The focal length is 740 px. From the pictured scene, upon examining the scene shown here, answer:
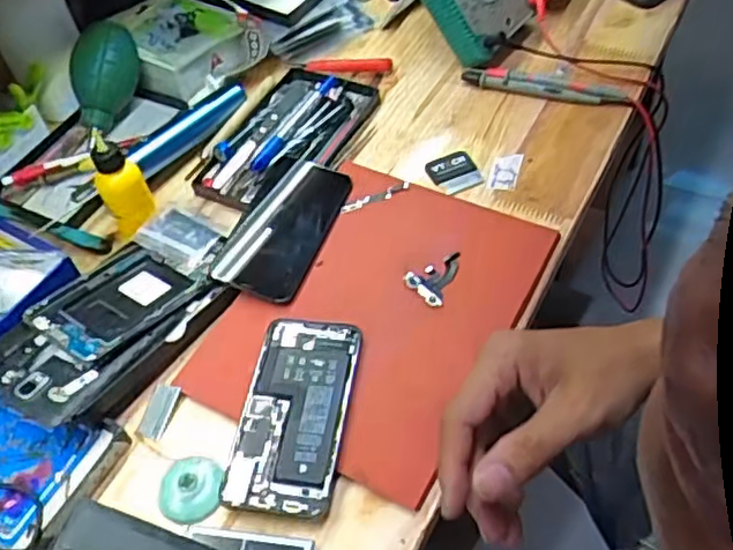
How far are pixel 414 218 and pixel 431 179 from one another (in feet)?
0.171

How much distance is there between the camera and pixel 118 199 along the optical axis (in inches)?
23.05

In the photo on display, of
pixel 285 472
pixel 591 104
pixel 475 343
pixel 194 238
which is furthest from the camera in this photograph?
pixel 591 104

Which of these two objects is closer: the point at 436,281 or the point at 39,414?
the point at 39,414

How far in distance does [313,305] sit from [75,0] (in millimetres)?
439

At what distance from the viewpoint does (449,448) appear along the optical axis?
14.32 inches

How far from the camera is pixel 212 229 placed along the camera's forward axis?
61.2 cm

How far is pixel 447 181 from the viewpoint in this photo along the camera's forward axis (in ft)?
2.054

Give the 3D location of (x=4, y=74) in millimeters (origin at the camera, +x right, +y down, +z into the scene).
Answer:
(-343, -190, 701)

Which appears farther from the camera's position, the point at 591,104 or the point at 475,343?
the point at 591,104

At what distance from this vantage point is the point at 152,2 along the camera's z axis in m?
0.764

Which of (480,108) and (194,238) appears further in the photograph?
(480,108)

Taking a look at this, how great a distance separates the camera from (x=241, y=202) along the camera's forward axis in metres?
0.631

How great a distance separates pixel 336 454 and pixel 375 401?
0.156 ft

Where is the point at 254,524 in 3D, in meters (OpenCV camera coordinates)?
(-0.069, 0.154, 0.458)

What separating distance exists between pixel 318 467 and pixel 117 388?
0.151 m

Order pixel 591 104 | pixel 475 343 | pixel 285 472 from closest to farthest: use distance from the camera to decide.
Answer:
1. pixel 285 472
2. pixel 475 343
3. pixel 591 104

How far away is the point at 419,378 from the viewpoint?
51.7cm

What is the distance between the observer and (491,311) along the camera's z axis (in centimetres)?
54.8

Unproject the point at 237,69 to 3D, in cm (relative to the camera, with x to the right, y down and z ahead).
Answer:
(-12.6, -19.9, 71.9)

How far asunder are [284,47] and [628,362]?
49.2 cm

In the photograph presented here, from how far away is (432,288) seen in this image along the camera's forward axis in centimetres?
55.2

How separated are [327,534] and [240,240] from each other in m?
0.240
